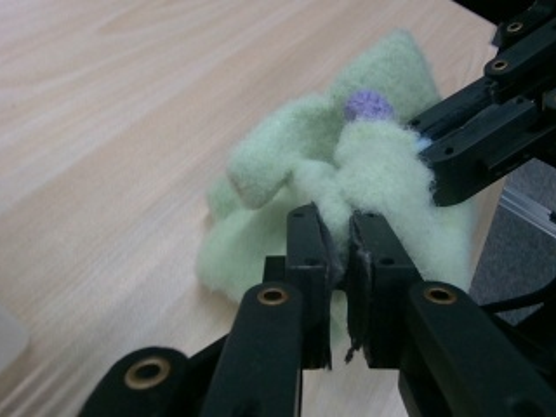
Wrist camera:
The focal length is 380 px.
farther one between the fleece at 343,186 and pixel 171,292:
pixel 171,292
pixel 21,258 depth estimate:
155 millimetres
depth to pixel 456,103:
113 millimetres
